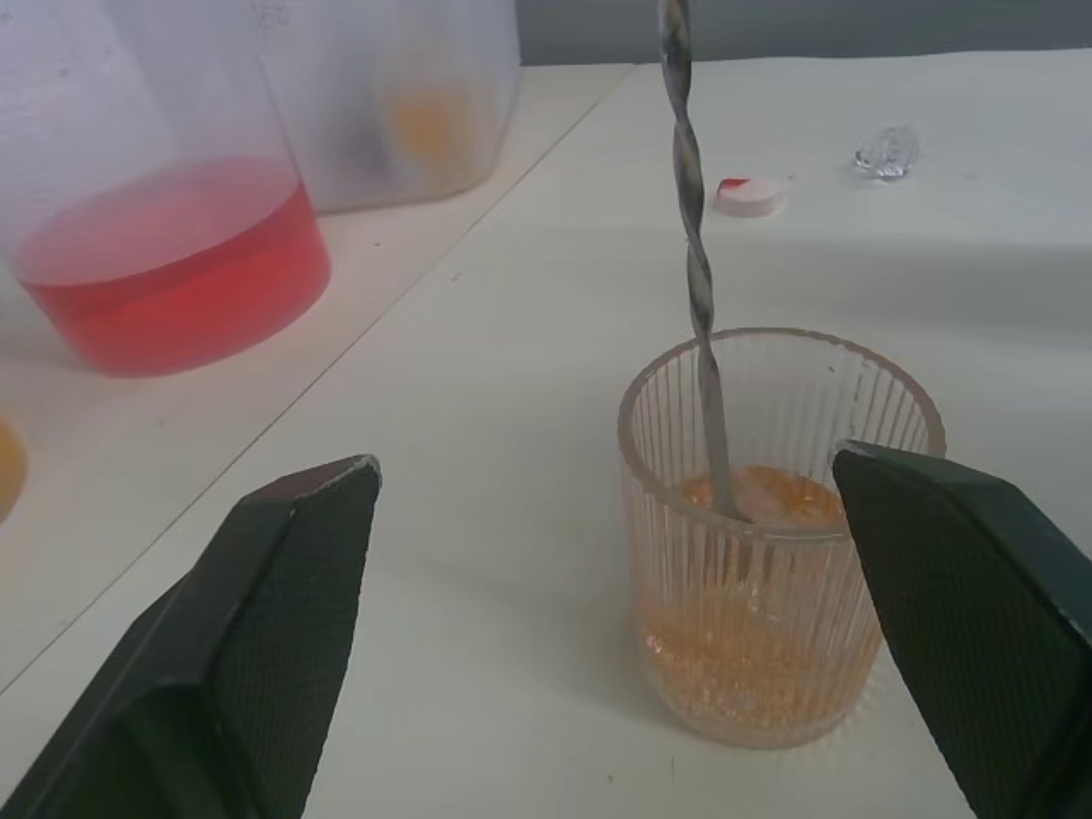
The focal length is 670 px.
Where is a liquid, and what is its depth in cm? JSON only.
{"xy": [183, 265], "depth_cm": 34.2}
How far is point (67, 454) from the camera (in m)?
0.34
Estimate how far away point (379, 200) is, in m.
0.48
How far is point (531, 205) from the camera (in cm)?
47.4
